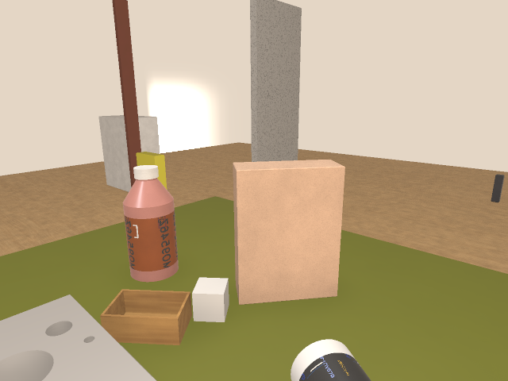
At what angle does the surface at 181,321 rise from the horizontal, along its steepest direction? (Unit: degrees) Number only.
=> 89
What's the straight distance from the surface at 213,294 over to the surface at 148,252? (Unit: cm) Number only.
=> 12
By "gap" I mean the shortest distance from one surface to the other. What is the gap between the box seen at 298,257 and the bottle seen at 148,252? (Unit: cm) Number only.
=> 9
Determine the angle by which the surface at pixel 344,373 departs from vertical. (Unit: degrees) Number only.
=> 90
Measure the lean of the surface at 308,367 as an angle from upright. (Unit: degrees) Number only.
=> 45
